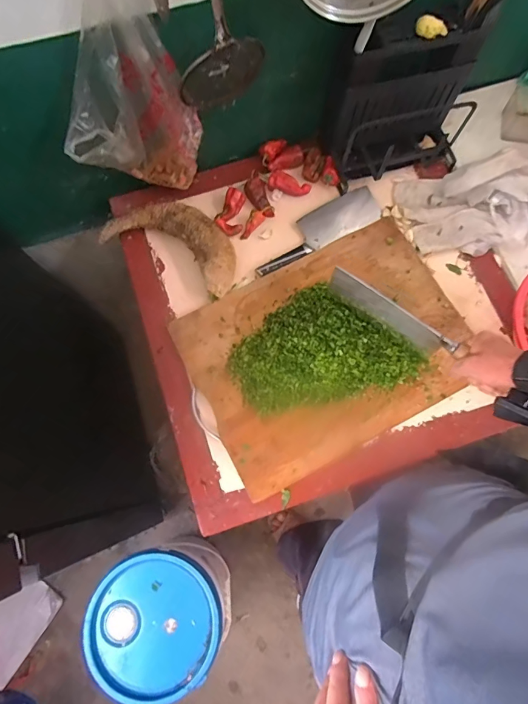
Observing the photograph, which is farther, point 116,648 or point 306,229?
point 116,648

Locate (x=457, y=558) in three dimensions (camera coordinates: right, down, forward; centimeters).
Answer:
(15.4, 16.4, 32.1)

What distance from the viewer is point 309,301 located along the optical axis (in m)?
0.77

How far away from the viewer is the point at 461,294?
0.80m

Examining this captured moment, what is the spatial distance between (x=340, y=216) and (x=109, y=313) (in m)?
0.85

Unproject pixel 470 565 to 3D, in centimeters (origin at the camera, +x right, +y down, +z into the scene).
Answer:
(15.7, 16.3, 30.8)

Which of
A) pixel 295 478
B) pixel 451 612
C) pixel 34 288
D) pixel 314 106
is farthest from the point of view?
pixel 34 288

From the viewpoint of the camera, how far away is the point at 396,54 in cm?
67.1

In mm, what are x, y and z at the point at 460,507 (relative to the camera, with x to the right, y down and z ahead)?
(185, 146, 381)

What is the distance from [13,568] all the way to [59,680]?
1.05 metres

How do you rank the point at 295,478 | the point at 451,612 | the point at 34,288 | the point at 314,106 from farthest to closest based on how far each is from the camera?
1. the point at 34,288
2. the point at 314,106
3. the point at 295,478
4. the point at 451,612

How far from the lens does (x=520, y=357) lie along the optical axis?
55.3 centimetres

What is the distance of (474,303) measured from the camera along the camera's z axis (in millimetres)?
799

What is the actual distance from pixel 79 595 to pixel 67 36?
1.48m

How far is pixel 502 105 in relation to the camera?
2.945 feet

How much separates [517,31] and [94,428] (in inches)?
53.03

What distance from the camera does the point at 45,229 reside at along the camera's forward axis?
893mm

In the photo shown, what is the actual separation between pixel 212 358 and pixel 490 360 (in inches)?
17.88

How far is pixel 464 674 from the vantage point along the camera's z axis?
0.25 metres

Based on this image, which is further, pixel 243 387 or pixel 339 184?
pixel 339 184

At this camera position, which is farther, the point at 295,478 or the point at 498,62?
the point at 498,62

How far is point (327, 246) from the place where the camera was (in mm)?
822

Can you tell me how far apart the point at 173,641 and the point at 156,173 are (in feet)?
3.41
